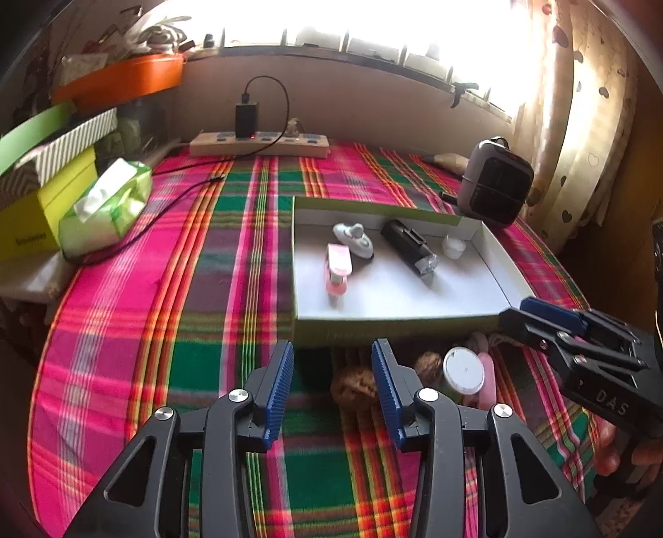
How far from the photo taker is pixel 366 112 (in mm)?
503

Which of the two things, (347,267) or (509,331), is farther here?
(347,267)

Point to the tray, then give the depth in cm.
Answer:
[398, 321], 15.9 cm

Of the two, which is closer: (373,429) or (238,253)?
(373,429)

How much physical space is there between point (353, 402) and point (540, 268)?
0.39 meters

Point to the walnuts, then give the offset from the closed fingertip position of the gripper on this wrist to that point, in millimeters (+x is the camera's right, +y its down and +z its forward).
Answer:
[356, 389], offset (15, 27, 6)

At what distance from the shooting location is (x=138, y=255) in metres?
0.20

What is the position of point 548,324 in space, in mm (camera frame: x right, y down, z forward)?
(128, 25, 109)

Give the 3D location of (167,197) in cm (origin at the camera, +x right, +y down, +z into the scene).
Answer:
(-21.6, -11.1, 27.2)

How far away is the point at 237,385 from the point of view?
147mm

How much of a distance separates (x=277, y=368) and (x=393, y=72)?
2.120 ft

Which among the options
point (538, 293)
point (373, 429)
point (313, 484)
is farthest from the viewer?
point (538, 293)

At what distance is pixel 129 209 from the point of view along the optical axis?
0.21m

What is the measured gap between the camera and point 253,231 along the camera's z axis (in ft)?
0.82

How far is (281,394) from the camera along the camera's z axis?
0.09m

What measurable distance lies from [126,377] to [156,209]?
0.694 ft

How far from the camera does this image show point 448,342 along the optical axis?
0.19 metres

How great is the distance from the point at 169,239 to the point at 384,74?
1.857ft

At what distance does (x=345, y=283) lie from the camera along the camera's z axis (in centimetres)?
20.4
